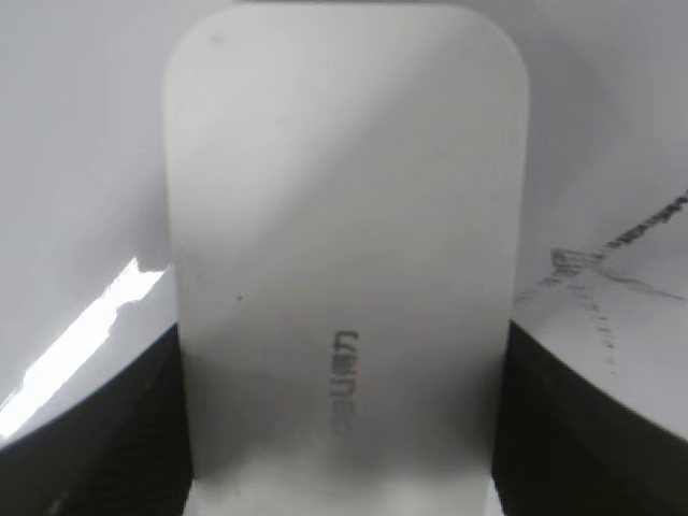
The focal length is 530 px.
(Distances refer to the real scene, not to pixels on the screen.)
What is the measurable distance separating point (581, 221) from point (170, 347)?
0.102 metres

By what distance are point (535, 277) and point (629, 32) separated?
2.44 inches

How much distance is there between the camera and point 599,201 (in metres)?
0.134

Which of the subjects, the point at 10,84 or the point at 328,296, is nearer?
the point at 328,296

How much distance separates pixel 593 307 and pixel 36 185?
14.6 centimetres

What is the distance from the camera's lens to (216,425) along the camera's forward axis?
0.101m

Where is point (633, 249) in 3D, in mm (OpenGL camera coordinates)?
(74, -3, -138)

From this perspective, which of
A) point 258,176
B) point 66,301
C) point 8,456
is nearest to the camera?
point 8,456

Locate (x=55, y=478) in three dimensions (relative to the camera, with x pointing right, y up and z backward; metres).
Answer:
(-0.034, -0.028, -0.062)

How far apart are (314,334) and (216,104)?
43mm

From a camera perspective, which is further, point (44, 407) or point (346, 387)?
point (44, 407)

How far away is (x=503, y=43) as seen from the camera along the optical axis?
0.286ft

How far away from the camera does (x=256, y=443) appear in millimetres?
102

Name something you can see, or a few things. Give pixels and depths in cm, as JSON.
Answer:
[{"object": "eraser", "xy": [344, 215], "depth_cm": 9.0}]

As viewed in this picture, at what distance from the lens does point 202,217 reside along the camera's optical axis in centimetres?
9.0

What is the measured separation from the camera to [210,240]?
0.298ft

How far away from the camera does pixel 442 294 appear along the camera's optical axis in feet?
0.309

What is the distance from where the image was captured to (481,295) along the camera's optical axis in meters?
0.095
